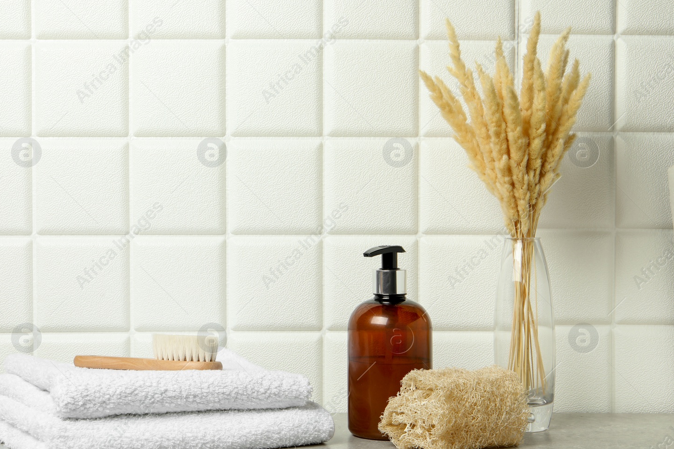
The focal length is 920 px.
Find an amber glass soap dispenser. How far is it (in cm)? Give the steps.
Position in the image: (384, 344)
Edge pixels: (366, 437), (402, 248)
Size in pixels = √((402 - 366)² + (437 - 248)²) = 192 px
Physical size ≈ 18.1 cm
Distance = focal length × physical size / size in pixels = 920 × 18.1 / 192 = 86.7 cm
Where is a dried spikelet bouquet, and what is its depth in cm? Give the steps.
Position in the image: (515, 157)
Edge pixels: (530, 386), (535, 15)
Size in pixels = √((535 - 530)² + (386 - 15)²) = 371 px
Physical size ≈ 37.0 cm
Distance = focal length × physical size / size in pixels = 920 × 37.0 / 371 = 91.8 cm
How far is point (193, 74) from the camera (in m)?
1.008
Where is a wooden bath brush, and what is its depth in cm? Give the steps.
Position in the image: (163, 355)
Edge pixels: (74, 364), (216, 350)
Size in pixels = √((216 - 74)² + (364 - 350)²) = 143 px
Physical size ≈ 13.5 cm
Distance = focal length × physical size / size in pixels = 920 × 13.5 / 143 = 86.9 cm
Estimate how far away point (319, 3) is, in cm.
101.1
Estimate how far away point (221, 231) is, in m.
1.008
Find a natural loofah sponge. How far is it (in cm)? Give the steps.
Position in the image: (456, 411)
Edge pixels: (380, 418), (526, 405)
Size in pixels = √((526 - 380)² + (418 - 405)²) = 147 px
Physical size ≈ 13.0 cm
Distance = focal length × physical size / size in pixels = 920 × 13.0 / 147 = 81.4 cm
